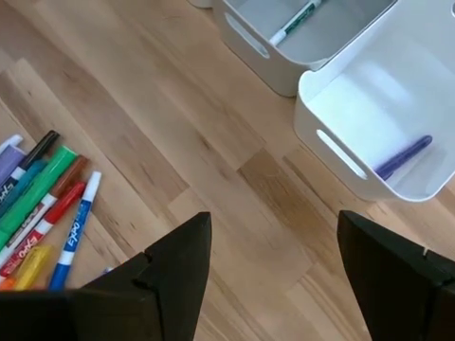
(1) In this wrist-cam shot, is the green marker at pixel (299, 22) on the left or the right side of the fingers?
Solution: I'd say right.
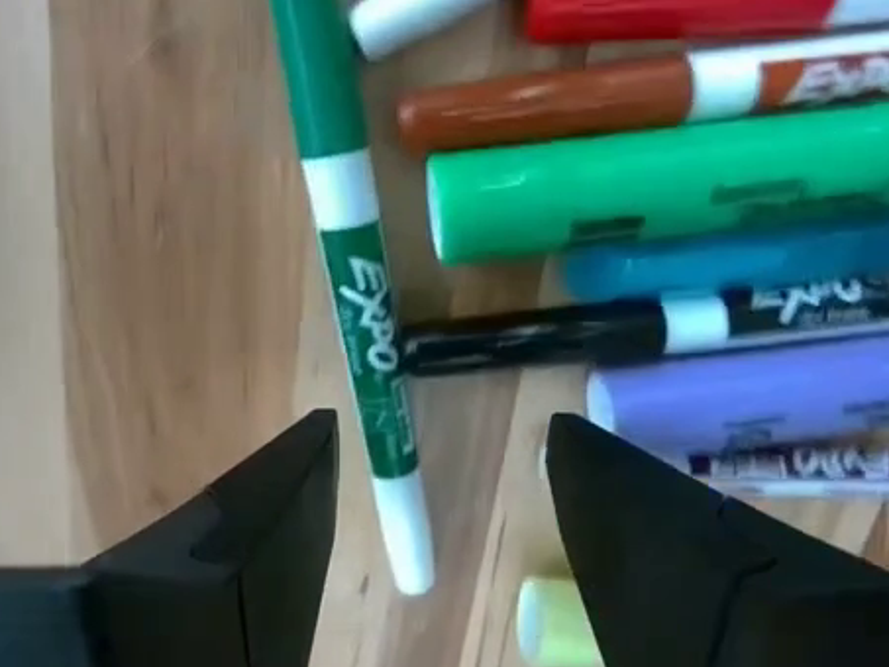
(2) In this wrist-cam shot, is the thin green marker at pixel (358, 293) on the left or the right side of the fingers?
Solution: I'd say left.
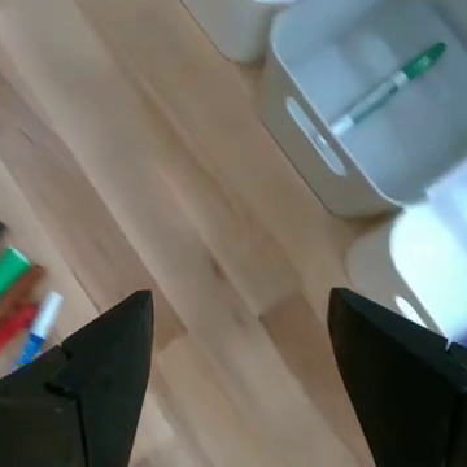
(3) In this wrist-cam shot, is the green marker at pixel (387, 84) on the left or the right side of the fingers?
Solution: I'd say right.
